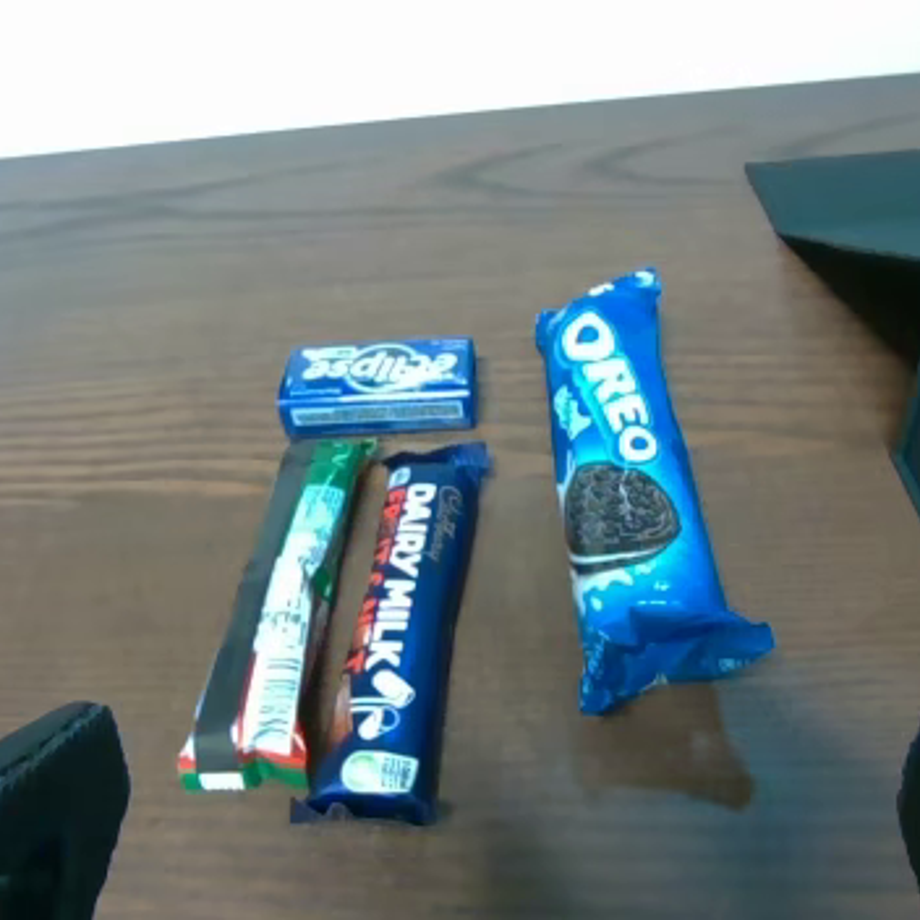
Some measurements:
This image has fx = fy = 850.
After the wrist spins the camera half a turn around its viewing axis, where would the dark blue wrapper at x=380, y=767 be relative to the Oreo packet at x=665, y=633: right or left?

Right

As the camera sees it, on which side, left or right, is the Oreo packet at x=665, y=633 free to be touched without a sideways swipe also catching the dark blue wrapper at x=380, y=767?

Right

